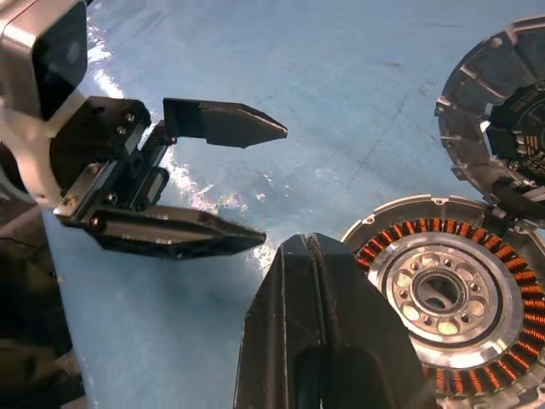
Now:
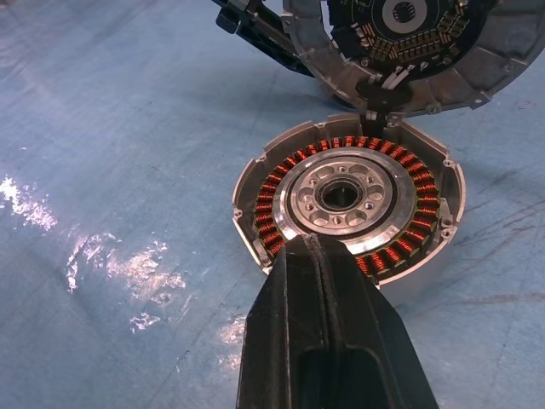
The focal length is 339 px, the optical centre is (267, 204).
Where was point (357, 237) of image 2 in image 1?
[443, 348]
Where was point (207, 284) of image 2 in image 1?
hidden
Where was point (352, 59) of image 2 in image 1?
[500, 157]
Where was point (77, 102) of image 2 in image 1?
[201, 76]
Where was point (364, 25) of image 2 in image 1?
[529, 136]
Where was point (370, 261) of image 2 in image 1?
[449, 378]
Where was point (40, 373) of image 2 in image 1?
[138, 339]
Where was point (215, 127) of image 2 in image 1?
[327, 146]
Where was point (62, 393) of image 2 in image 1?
[152, 364]
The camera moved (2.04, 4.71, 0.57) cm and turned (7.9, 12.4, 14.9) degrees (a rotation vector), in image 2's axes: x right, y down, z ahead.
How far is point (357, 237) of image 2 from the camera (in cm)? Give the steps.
Same point in image 1: (443, 348)
Lens distortion: small
Corrected for the turn = (443, 348) rotated by (-7.9, -12.4, -14.9) degrees = (401, 349)
Shift in y = 349 - 237 = 112 px
Pixels from centre = 349 - 204 = 145 px
Depth = (focal length * move down - pixels from centre * move ahead) / shift = (339 * 4.71 - 145 * 0.57) / 112 = (1596.69 - 82.65) / 112 = 1514.04 / 112 = 13.5 cm
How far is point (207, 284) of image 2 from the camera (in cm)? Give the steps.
Same point in image 1: hidden, so can't triangulate
Estimated depth ≈ 17.2 cm
